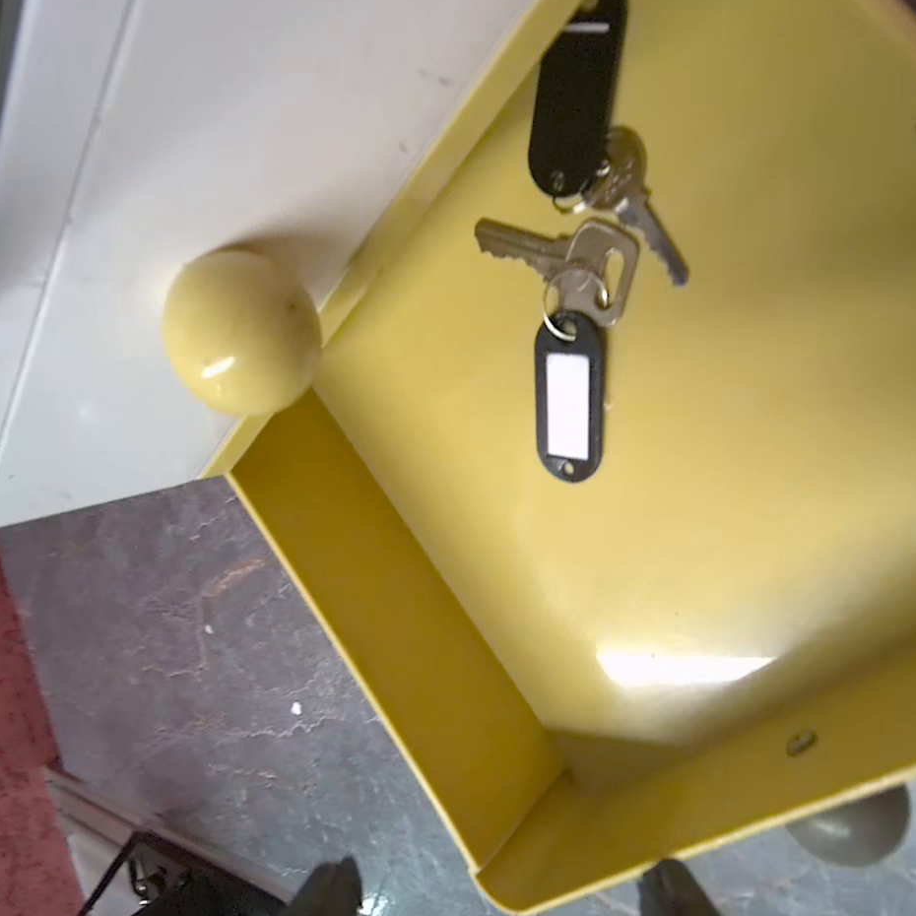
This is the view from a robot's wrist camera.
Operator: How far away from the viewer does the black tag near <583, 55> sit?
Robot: 17.0 centimetres, roughly.
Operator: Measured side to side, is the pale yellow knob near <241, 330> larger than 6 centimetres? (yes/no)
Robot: No.
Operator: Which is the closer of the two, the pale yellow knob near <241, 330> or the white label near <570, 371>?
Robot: Should be the pale yellow knob.
